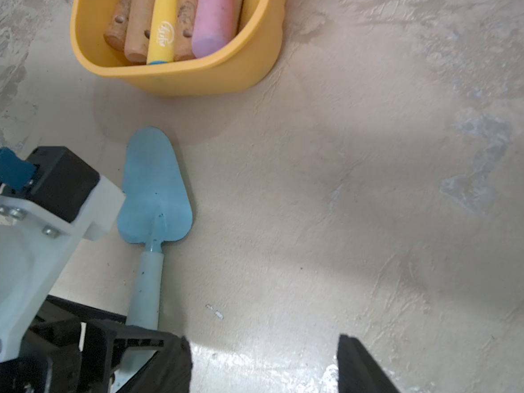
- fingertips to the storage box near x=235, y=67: 17.0 centimeters.
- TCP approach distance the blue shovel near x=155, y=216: 15.4 centimeters.
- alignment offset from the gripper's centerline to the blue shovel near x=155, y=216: 9.1 centimeters left and 4.7 centimeters down.
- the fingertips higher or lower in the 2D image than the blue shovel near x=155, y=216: Lower.
